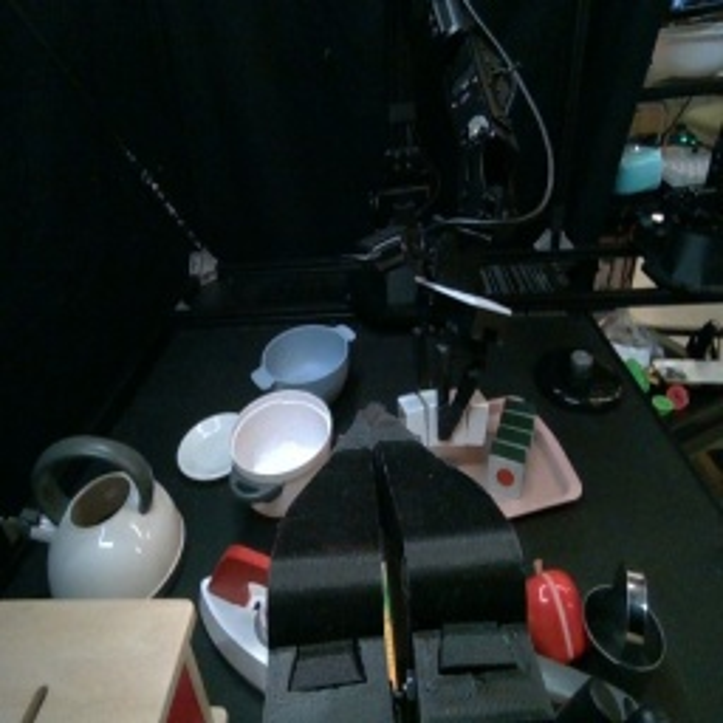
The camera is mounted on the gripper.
1. what is distance between the blue pot near x=303, y=357 and point x=235, y=63
0.505 m.
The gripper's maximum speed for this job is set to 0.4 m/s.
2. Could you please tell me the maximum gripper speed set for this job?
The maximum gripper speed for this job is 0.4 m/s.
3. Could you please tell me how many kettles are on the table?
There is one kettle on the table.
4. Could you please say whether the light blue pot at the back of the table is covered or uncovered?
The light blue pot is uncovered.
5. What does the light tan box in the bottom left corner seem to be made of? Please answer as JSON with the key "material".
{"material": "wood"}
